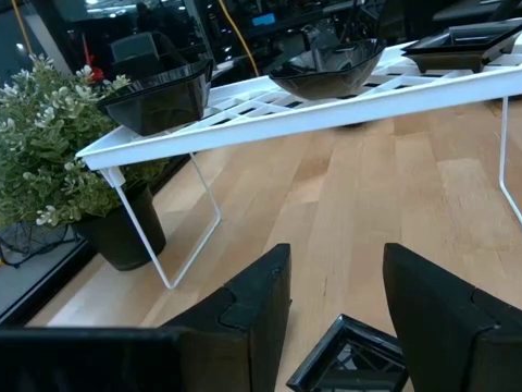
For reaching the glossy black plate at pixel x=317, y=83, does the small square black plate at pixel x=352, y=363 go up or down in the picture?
Up
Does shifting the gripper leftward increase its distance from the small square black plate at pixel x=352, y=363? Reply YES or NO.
YES
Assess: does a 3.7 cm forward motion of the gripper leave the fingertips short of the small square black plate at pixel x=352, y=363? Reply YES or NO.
YES
